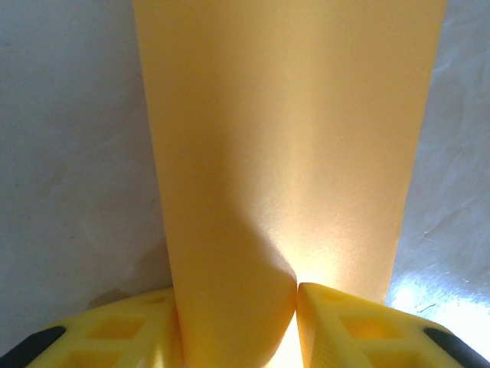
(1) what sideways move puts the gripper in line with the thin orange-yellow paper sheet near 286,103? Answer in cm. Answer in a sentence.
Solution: The lateral shift required before the jaws line up with the thin orange-yellow paper sheet near 286,103 is 1.1cm to the right.
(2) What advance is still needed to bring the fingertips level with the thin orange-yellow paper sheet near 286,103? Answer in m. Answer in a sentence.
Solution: The remaining forward travel before the fingers are even with the thin orange-yellow paper sheet near 286,103 is 0.009m.
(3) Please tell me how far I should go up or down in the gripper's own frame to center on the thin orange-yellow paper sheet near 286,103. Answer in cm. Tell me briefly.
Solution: It's 5.7cm up.
